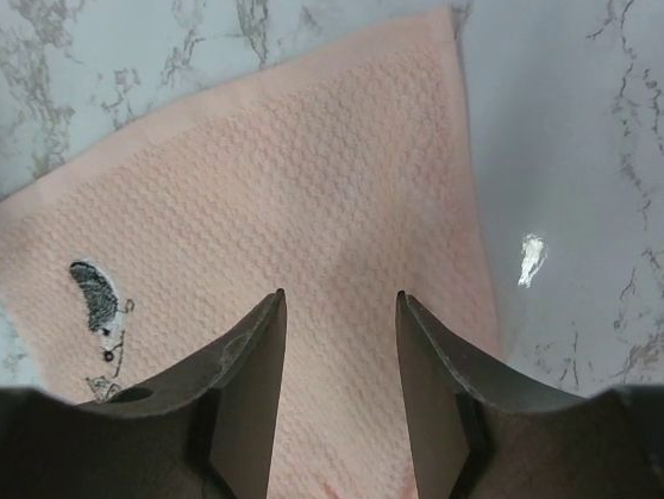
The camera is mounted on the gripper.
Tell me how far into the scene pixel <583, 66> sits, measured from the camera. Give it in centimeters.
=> Around 14.0 centimeters.
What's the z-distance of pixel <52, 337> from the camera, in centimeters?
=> Approximately 23.7 centimeters.
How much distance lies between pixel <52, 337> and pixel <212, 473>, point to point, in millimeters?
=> About 207 millimeters apart.
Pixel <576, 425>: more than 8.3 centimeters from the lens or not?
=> no
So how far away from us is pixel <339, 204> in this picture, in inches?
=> Approximately 6.9 inches.
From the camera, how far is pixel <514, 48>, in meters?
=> Estimated at 0.144 meters.
